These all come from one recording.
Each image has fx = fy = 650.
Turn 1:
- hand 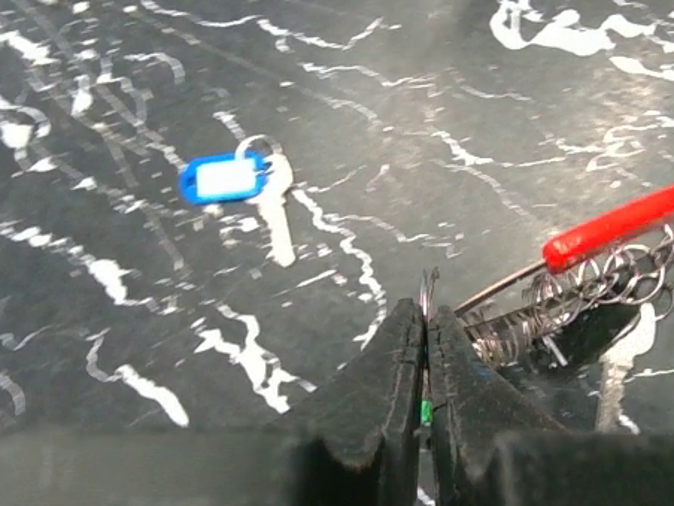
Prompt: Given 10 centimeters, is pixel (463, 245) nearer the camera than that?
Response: no

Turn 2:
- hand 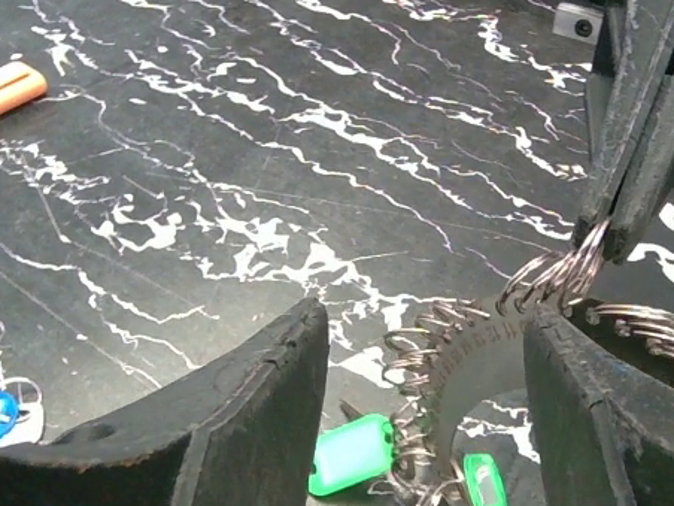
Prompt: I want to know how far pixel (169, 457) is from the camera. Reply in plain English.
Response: Depth: 6.4 centimeters.

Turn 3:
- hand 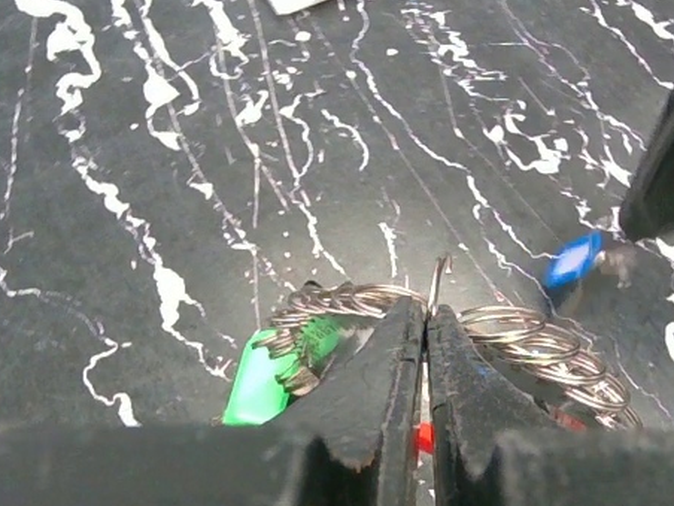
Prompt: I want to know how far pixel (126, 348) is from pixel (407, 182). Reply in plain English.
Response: Approximately 14.6 centimeters.

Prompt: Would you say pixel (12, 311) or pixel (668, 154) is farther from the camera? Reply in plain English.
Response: That would be pixel (12, 311).

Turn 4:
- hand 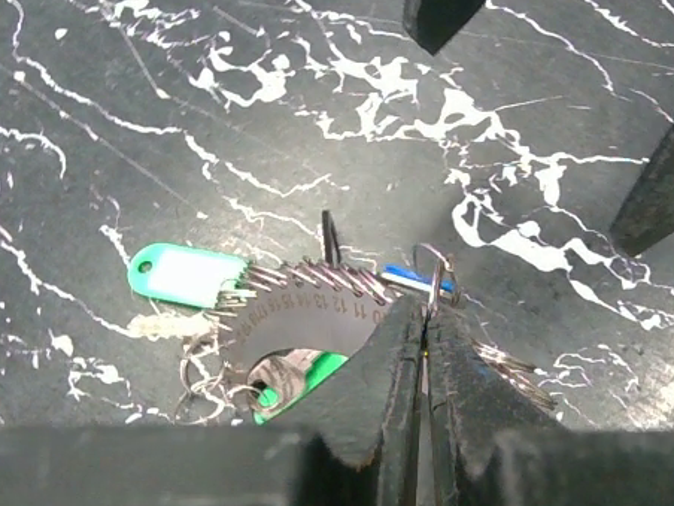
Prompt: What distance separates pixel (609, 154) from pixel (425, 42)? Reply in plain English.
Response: I'd say 13.4 centimeters.

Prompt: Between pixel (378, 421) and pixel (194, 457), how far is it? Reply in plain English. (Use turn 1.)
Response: Somewhere around 4.8 centimeters.

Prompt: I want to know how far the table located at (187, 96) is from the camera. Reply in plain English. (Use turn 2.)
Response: 42.9 centimeters.

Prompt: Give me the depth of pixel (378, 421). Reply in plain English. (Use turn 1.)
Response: That's 7.9 centimeters.

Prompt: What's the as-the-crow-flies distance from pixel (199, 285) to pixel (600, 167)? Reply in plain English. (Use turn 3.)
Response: That's roughly 20.3 centimeters.

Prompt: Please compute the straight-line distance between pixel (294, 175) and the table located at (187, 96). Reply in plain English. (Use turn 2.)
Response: Roughly 10.1 centimeters.

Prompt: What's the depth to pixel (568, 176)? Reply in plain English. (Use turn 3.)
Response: Roughly 31.2 centimeters.

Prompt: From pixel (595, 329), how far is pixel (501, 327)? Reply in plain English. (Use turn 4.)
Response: 3.6 centimeters or so.

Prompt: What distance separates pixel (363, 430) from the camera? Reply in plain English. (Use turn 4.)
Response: That's 7.5 centimeters.

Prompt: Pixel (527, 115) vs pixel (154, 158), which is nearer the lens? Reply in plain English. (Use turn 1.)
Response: It's pixel (527, 115).

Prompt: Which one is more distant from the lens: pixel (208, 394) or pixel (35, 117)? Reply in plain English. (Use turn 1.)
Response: Looks like pixel (35, 117).

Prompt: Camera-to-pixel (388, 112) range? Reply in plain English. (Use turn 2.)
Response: Somewhere near 42.2 centimeters.

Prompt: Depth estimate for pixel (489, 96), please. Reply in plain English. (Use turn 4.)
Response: It's about 27.6 centimeters away.

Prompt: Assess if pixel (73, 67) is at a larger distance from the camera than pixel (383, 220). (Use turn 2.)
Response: yes

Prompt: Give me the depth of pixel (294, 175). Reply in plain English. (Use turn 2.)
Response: 38.3 centimeters.

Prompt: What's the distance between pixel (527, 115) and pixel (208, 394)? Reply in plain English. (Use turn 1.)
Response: roughly 19.0 centimeters

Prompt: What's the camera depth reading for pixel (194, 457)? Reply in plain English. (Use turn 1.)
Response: Depth: 3.4 centimeters.

